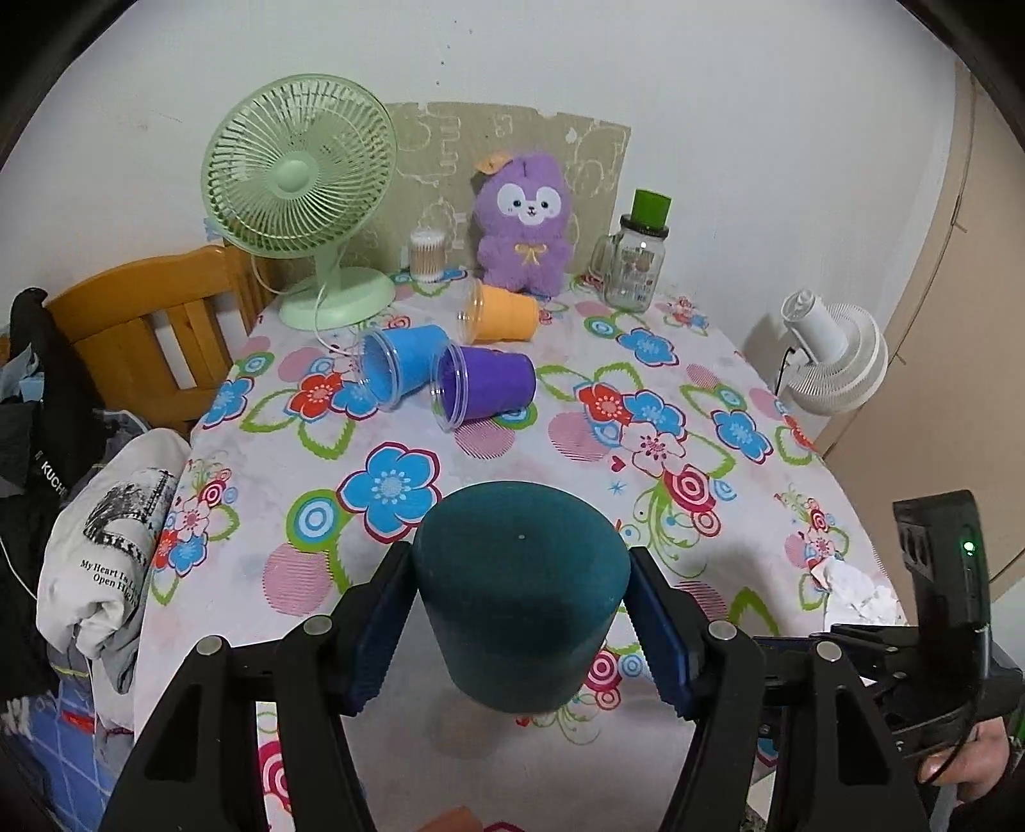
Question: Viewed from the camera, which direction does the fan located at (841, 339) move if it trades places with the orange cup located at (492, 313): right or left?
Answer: left

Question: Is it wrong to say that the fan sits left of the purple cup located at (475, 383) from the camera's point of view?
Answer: yes

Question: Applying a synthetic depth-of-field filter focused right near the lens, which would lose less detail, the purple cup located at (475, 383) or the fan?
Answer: the purple cup

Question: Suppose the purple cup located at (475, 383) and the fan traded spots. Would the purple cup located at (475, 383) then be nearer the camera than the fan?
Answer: no

